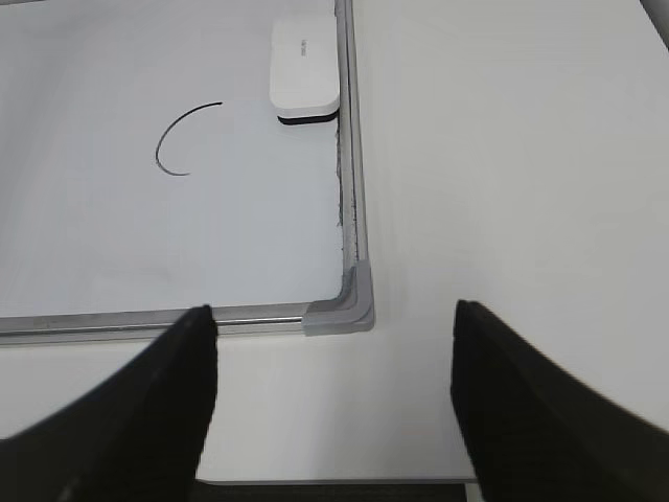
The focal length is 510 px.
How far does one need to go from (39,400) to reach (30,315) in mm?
61

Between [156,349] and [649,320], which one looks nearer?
[156,349]

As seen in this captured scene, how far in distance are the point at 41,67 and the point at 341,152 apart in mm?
347

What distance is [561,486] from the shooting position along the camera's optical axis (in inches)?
2.76

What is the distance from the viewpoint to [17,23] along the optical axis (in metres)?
0.591

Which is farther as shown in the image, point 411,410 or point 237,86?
point 237,86

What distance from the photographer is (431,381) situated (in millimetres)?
321

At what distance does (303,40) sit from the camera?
0.486 m

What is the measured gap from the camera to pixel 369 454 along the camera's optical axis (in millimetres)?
300

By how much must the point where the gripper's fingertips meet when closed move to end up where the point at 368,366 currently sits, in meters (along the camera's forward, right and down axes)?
(0.209, 0.021, 0.061)

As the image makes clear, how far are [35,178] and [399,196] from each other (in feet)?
1.025

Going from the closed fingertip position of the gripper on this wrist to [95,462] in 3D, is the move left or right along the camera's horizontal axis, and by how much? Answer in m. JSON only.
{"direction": "left", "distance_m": 0.028}

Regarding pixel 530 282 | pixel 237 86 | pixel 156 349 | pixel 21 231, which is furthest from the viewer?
pixel 237 86

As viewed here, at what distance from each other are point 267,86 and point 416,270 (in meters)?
0.237

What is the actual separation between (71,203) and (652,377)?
43.5 cm

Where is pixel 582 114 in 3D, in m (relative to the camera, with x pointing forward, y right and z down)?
(0.435, 0.207, -0.099)

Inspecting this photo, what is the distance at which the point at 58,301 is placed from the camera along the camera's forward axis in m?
0.369

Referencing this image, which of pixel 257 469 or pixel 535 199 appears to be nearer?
pixel 257 469

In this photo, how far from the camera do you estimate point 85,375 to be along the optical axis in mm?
346

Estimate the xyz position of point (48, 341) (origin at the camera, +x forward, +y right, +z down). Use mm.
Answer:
(356, -198, 75)

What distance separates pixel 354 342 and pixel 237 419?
3.45 inches

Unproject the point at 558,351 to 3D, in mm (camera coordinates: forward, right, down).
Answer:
(322, 138, 75)

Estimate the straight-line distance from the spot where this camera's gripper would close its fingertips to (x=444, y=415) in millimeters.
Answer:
215

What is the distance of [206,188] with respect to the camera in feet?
1.373

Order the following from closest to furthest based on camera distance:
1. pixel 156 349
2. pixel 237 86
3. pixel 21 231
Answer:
pixel 156 349 → pixel 21 231 → pixel 237 86

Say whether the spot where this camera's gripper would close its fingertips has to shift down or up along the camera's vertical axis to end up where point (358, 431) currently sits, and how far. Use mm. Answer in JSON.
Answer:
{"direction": "down", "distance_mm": 94}

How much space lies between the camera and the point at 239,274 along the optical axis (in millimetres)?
368
